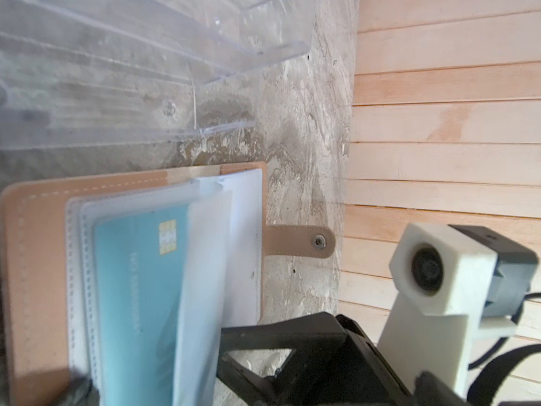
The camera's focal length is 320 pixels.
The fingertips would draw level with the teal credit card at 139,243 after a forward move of 0.03m.
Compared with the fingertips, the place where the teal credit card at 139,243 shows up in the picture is higher.
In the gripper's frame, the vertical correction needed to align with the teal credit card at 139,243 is 0.03m up.
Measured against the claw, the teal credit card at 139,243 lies left.
